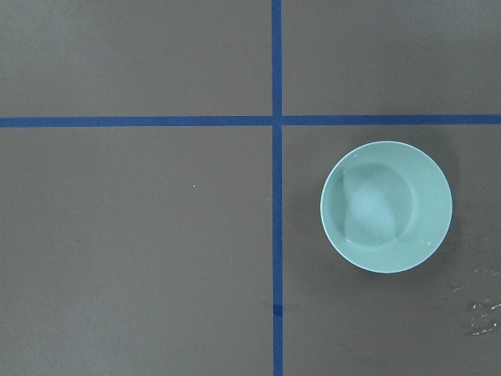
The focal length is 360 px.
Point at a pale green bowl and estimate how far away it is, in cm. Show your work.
Position in the image: (385, 205)
Edges: (386, 141), (386, 272)
Size in pixels = 272 - 141 = 131 px
Real size ≈ 12.7 cm
Distance = focal length * real size / size in pixels = 360 * 12.7 / 131 = 34.9 cm
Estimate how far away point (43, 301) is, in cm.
38.3
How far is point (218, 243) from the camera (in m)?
0.38
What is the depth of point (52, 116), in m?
0.38
